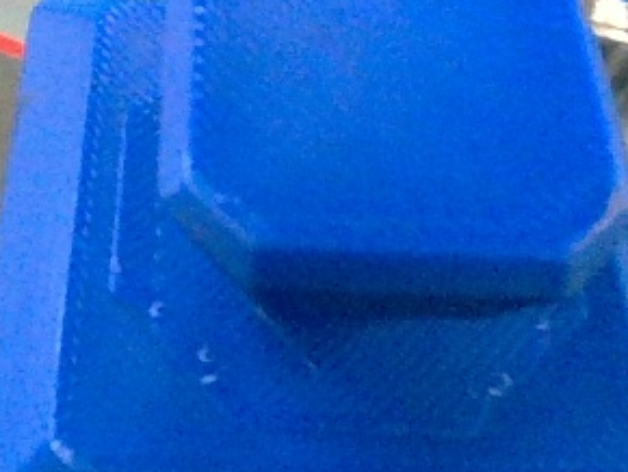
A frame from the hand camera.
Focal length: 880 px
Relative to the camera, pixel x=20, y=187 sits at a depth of 6 cm.
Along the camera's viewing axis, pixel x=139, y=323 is 6 cm out.
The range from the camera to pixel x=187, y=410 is 6 cm.
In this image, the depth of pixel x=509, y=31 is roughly 7 cm.
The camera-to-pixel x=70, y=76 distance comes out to 7 cm.
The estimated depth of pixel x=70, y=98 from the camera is 7 cm.
